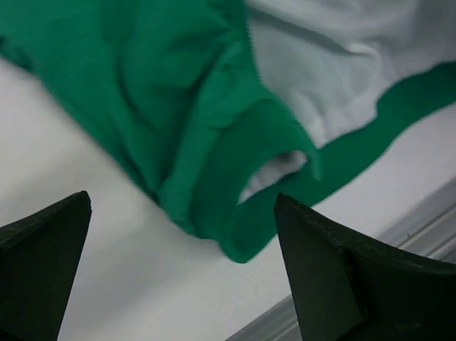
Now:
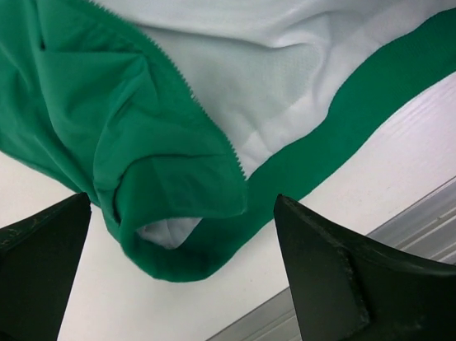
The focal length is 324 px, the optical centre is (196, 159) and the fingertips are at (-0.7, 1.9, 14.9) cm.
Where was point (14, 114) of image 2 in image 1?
[93, 45]
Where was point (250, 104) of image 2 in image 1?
[320, 91]
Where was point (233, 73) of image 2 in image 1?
[313, 63]
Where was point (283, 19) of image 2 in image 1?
[363, 29]
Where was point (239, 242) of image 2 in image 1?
[274, 229]
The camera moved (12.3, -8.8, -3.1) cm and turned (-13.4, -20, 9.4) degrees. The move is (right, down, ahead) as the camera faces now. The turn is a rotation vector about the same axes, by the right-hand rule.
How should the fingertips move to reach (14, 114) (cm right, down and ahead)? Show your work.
In image 1: (93, 45)
Lens distortion: small
With the camera's turn undone = (93, 45) rotated by (13.4, 20, -9.4) degrees = (180, -29)
Shift in x = 180 - 14 = 166 px
Pixels from centre = 180 - 196 = -16 px
Depth = (focal length · move right - pixels from centre · move ahead) / shift = (324 · 12.3 - (-16) · (-3.1)) / 166 = (3985.2 - 49.6) / 166 = 3935.6 / 166 = 23.7 cm
Right of the camera = (x - centre x) · depth / focal length = (14 - 196) · 23.7 / 324 = -13.3 cm
Down from the camera = (y - centre y) · depth / focal length = (114 - 159) · 23.7 / 324 = -3.3 cm
Offset = (right, down, depth) - fingertips = (-13.3, -3.3, 23.7) - (-0.7, 1.9, 14.9) = (-12.6, -5.2, 8.8) cm
Would the fingertips close on that exact spot? no
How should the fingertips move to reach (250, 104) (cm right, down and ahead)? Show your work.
In image 1: (320, 91)
Lens distortion: small
With the camera's turn undone = (320, 91) rotated by (13.4, 20, -9.4) degrees = (474, -62)
Shift in x = 474 - 250 = 224 px
Pixels from centre = 474 - 196 = 278 px
Depth = (focal length · move right - pixels from centre · move ahead) / shift = (324 · 12.3 - 278 · (-3.1)) / 224 = (3985.2 - (-861.8)) / 224 = 4847 / 224 = 21.6 cm
Right of the camera = (x - centre x) · depth / focal length = (250 - 196) · 21.6 / 324 = 3.6 cm
Down from the camera = (y - centre y) · depth / focal length = (104 - 159) · 21.6 / 324 = -3.7 cm
Offset = (right, down, depth) - fingertips = (3.6, -3.7, 21.6) - (-0.7, 1.9, 14.9) = (4.3, -5.6, 6.7) cm
Would the fingertips close on that exact spot? no
